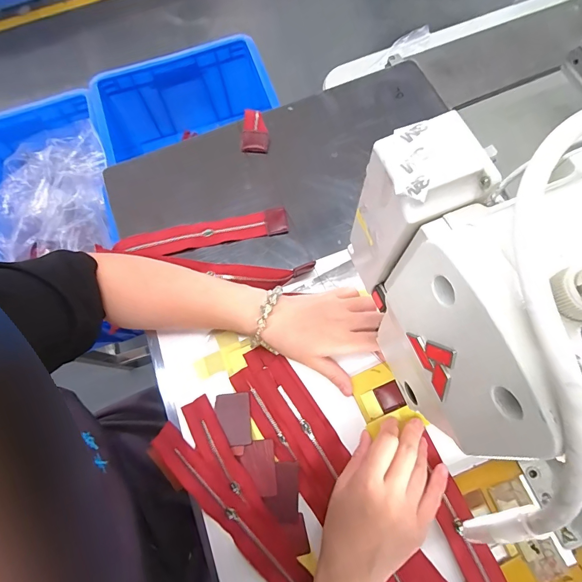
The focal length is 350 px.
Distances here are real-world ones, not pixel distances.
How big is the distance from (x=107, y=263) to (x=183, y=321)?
0.101 metres

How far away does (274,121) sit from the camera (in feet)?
1.603

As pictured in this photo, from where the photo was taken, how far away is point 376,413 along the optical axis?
0.359m

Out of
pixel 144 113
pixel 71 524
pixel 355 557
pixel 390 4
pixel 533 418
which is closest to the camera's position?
pixel 533 418

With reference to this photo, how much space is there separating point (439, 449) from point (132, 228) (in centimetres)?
44.0

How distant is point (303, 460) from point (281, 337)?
4.84 inches

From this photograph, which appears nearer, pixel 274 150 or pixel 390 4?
pixel 274 150

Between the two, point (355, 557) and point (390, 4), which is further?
point (390, 4)

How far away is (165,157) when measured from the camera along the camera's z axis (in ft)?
1.554

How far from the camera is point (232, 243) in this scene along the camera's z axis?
434 mm

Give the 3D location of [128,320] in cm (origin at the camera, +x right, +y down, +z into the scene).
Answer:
(-17.2, 3.1, 37.4)

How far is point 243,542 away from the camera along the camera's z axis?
0.334 m

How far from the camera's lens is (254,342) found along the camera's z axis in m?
0.349

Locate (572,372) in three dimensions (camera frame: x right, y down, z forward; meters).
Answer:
(0.090, 0.026, 0.113)

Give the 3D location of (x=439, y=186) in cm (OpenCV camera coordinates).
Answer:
(6.7, -4.7, 16.1)

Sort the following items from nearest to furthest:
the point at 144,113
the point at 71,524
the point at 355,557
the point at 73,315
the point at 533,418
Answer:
the point at 533,418 → the point at 71,524 → the point at 355,557 → the point at 73,315 → the point at 144,113

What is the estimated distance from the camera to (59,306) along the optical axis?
0.331m

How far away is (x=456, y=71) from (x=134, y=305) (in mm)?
556

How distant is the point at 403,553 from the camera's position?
28.6 cm

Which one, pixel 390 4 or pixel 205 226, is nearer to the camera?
pixel 205 226

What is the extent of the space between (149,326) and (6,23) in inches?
95.26

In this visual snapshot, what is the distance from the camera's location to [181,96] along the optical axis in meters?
0.851

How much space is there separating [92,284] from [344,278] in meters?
0.267
